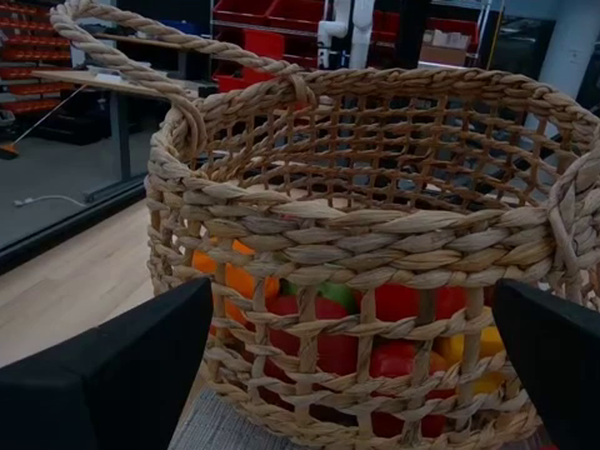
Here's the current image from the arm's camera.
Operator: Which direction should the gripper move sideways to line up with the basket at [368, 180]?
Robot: right
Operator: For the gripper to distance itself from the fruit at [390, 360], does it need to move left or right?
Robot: left
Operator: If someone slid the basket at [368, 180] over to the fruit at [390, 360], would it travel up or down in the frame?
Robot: down
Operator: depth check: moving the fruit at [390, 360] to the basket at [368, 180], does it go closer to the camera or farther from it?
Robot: farther
